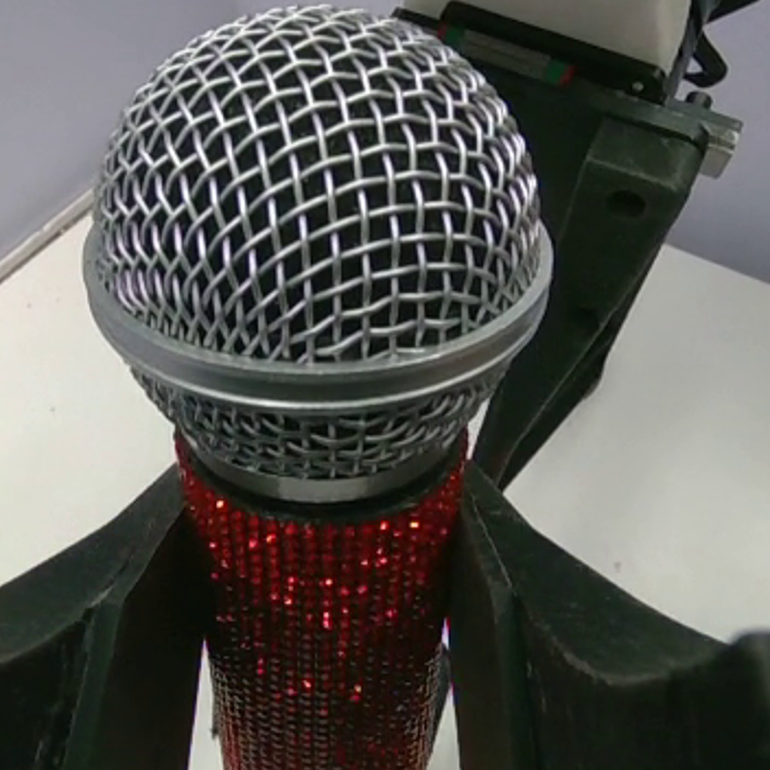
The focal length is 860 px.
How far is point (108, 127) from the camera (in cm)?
77.6
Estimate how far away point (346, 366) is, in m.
0.080
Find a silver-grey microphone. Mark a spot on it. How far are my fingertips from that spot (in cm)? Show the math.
Where the fingertips would meet: pixel (332, 481), depth ≈ 14.9 cm
Silver-grey microphone: pixel (322, 254), depth ≈ 7.7 cm
Forward = object depth - fingertip depth = 7.7 - 14.9 = -7.2 cm
Right of the fingertips ≈ 0.2 cm
Down from the fingertips ≈ -2.9 cm
Distance = √(forward² + right² + down²) = √((-7.2)² + 0.2² + (-2.9)²) = 7.8 cm
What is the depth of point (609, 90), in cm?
17.4
